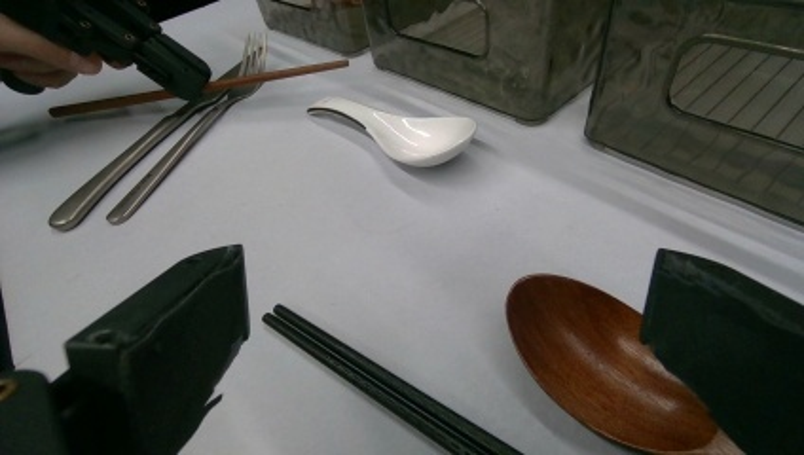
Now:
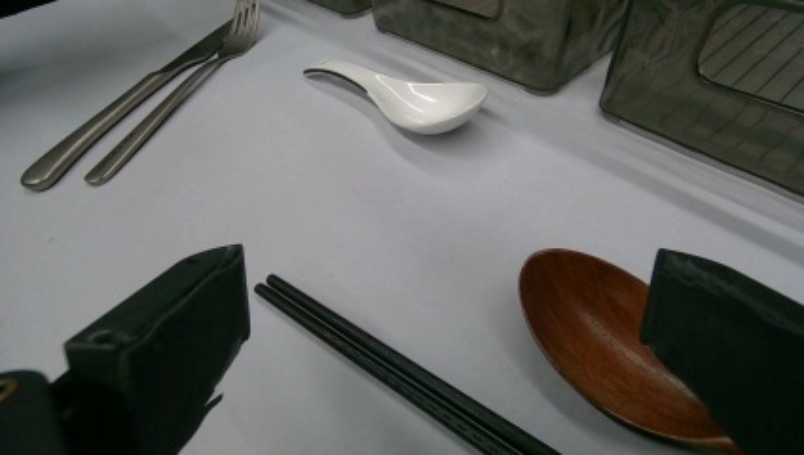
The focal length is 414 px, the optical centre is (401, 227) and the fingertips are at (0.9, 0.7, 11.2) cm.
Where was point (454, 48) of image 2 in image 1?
[447, 83]
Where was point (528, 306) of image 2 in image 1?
[515, 329]
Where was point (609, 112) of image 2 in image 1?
[595, 140]
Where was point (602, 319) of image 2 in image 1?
[586, 339]
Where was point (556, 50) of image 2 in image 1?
[541, 83]
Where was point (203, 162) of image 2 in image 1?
[214, 199]
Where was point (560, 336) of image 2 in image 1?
[546, 357]
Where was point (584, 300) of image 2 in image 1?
[569, 322]
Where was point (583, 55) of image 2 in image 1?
[568, 87]
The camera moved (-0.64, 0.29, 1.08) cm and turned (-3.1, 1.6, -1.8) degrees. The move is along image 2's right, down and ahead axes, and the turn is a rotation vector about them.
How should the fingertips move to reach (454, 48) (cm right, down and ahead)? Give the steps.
Match in image 1: (447, 83)
Lens distortion: small
Corrected for the turn = (447, 83) rotated by (3.1, -1.6, 1.8) degrees = (441, 59)
Disparity in x = 441 − 454 = -13 px
Pixels from centre = 441 − 401 = 40 px
Depth = (focal length × move right − pixels from centre × move ahead) / disparity = (414 × (-0.64) − 40 × 1.08) / (-13) = (-264.96 − 43.2) / (-13) = -308.16 / (-13) = 23.7 cm
Right of the camera = (x − centre x) × depth / focal length = (454 − 401) × 23.7 / 414 = 3.0 cm
Down from the camera = (y − centre y) × depth / focal length = (48 − 227) × 23.7 / 414 = -10.2 cm
From the fingertips = (right, down, depth) − fingertips = (3.0, -10.2, 23.7) − (0.9, 0.7, 11.2) = (2.1, -10.9, 12.5) cm
Would closing now pinch that exact spot? no
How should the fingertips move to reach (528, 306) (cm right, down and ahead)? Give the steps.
Match in image 1: (515, 329)
Lens distortion: small
Corrected for the turn = (515, 329) rotated by (3.1, -1.6, 1.8) degrees = (499, 308)
Disparity in x = 499 − 528 = -29 px
Pixels from centre = 499 − 401 = 98 px
Depth = (focal length × move right − pixels from centre × move ahead) / disparity = (414 × (-0.64) − 98 × 1.08) / (-29) = (-264.96 − 105.84) / (-29) = -370.8 / (-29) = 12.8 cm
Right of the camera = (x − centre x) × depth / focal length = (528 − 401) × 12.8 / 414 = 3.9 cm
Down from the camera = (y − centre y) × depth / focal length = (306 − 227) × 12.8 / 414 = 2.4 cm
From the fingertips = (right, down, depth) − fingertips = (3.9, 2.4, 12.8) − (0.9, 0.7, 11.2) = (3.0, 1.7, 1.6) cm
Would closing now pinch that exact spot? no
